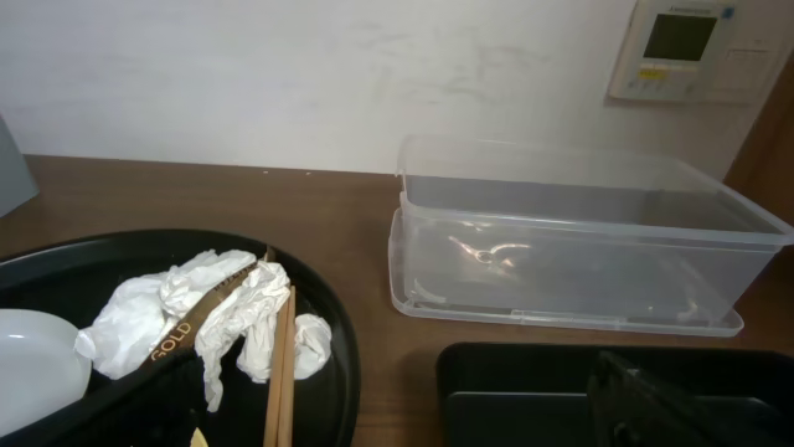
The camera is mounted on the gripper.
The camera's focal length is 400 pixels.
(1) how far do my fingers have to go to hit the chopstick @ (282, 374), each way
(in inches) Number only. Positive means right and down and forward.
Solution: -2.9, 5.2, 5.0
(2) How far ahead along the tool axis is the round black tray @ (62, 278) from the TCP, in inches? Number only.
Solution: 9.1
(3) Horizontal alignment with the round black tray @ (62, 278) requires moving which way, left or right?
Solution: left
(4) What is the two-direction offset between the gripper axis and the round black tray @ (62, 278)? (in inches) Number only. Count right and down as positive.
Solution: -11.8, 4.9
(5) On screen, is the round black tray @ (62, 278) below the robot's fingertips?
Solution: no
